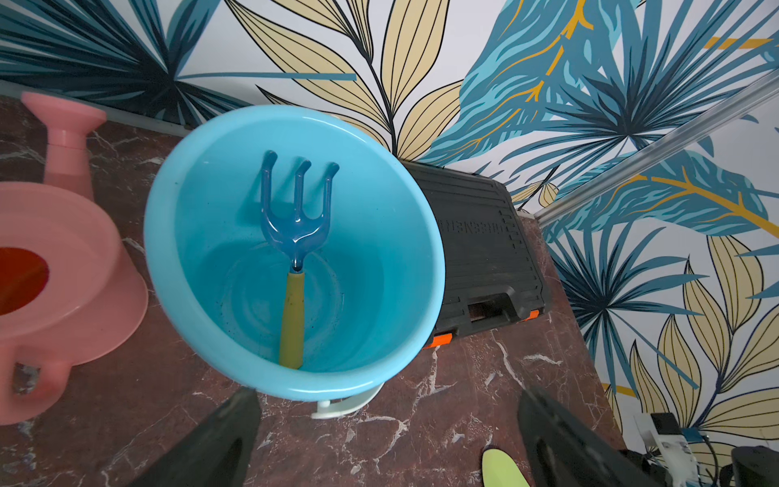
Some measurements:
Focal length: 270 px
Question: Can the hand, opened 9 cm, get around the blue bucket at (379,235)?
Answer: No

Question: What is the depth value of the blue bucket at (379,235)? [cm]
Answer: Approximately 31.3 cm

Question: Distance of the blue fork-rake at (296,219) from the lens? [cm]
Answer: Approximately 27.7 cm

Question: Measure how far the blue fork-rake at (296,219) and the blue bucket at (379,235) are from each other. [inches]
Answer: Approximately 3.6 in

